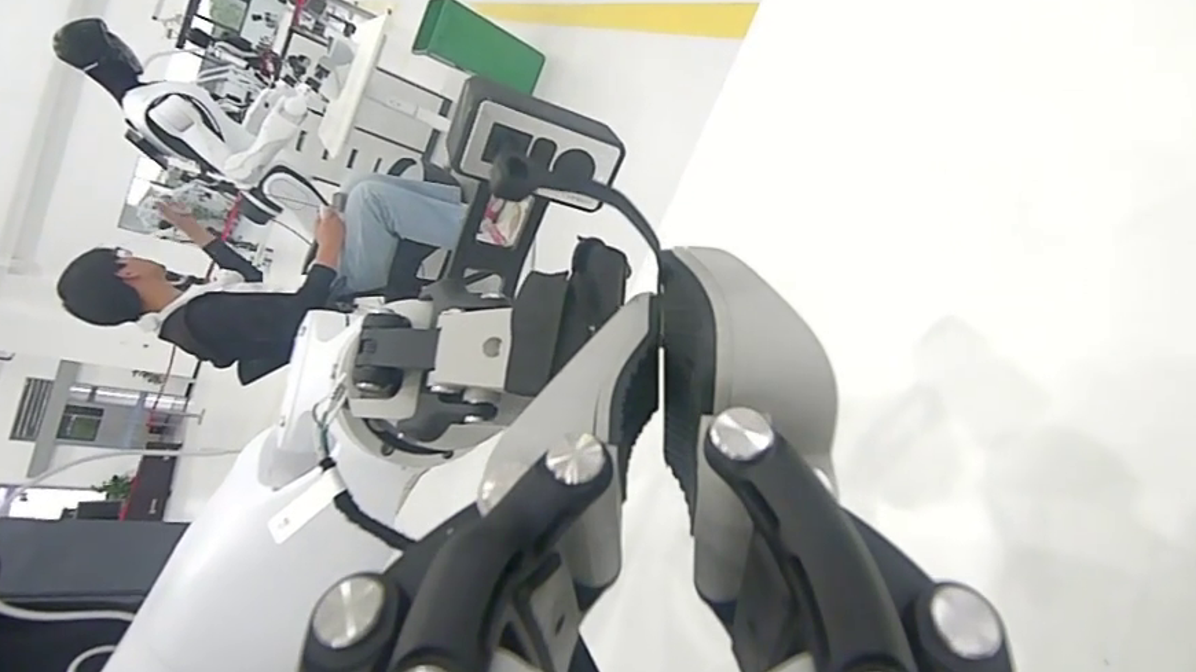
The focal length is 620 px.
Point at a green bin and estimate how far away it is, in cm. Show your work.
Position in the image: (454, 33)
Edge pixels: (422, 19), (543, 65)
Apparent size = sqrt((543 - 422)^2 + (65 - 19)^2) = 129 px
Real size ≈ 48.5 cm
Depth = focal length * real size / apparent size = 620 * 48.5 / 129 = 233.1 cm
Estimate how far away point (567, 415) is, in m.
0.097
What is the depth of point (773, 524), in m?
0.078
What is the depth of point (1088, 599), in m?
0.234
